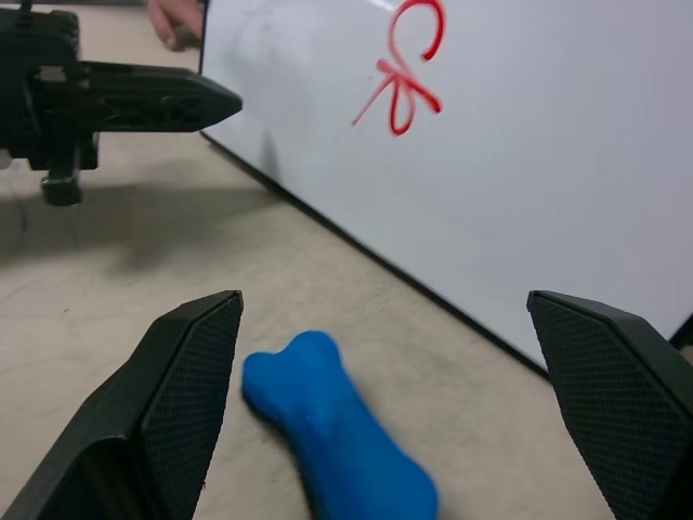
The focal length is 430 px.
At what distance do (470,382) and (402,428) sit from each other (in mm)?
37

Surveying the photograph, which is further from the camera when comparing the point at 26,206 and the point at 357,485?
the point at 26,206

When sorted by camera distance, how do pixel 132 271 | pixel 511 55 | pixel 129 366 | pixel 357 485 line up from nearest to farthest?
pixel 129 366
pixel 357 485
pixel 511 55
pixel 132 271

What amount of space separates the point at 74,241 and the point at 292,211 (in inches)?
4.50

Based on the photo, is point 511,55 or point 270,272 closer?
point 511,55

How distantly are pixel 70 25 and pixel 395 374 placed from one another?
20.7cm

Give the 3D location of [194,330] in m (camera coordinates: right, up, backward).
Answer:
(-0.025, -0.012, -0.074)

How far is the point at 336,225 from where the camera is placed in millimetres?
247

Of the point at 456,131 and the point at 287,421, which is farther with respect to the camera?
the point at 456,131

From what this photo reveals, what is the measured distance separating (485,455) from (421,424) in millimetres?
24

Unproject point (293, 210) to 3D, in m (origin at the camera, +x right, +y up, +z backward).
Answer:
(-0.028, 0.029, -0.255)

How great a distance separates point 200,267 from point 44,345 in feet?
0.23

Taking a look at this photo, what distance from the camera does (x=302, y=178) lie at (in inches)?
9.60

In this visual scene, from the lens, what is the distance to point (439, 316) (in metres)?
0.20

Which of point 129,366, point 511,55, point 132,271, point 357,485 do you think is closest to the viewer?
point 129,366

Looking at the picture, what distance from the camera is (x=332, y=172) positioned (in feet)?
0.74

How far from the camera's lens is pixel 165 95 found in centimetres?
20.9

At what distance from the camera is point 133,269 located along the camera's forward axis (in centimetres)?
20.0

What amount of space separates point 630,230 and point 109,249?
0.22 meters

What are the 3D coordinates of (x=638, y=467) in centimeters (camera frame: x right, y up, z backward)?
(4.6, -3.3, -6.6)

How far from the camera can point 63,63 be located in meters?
0.17

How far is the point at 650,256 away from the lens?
14.0 cm

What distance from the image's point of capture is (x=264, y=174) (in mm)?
283
